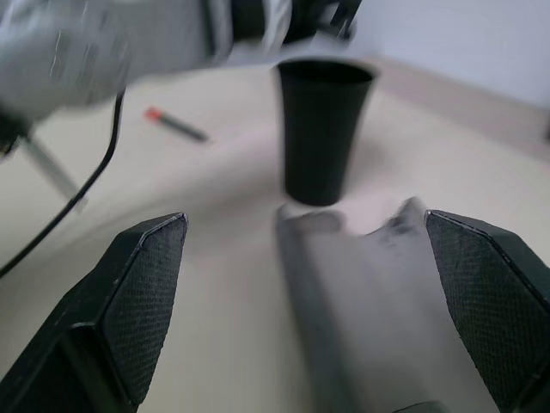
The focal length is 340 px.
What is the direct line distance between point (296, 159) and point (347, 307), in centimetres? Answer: 12.5 centimetres.
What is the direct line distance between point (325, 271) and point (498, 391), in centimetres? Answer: 18.1 centimetres.
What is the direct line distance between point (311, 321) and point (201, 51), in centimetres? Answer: 16.0 centimetres.
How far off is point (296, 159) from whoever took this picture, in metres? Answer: 0.283 metres.
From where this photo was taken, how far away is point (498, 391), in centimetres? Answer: 6.8 centimetres.
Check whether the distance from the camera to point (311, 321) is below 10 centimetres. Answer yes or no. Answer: No.
